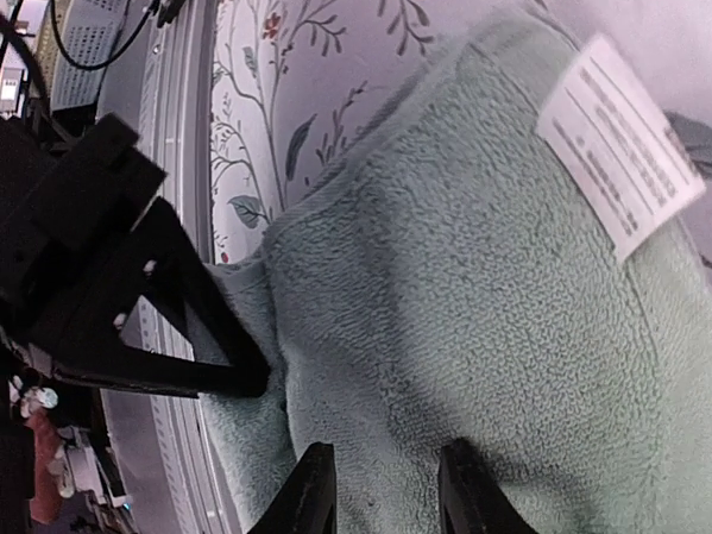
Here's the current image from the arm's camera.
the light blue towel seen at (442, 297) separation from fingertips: 4cm.
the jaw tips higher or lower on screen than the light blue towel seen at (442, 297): Lower.
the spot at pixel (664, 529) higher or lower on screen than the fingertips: Lower.
